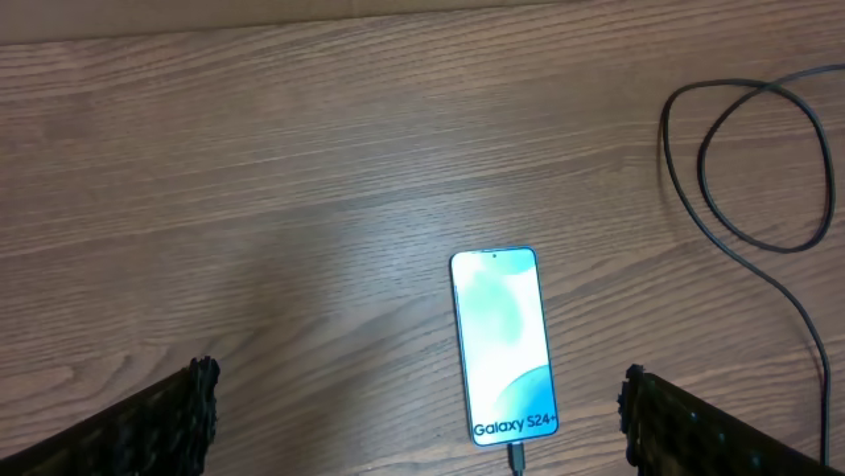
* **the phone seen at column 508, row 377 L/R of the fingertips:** right
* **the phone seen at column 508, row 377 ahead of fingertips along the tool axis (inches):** 7.8
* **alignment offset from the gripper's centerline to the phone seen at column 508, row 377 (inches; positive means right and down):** [2.8, 7.3]
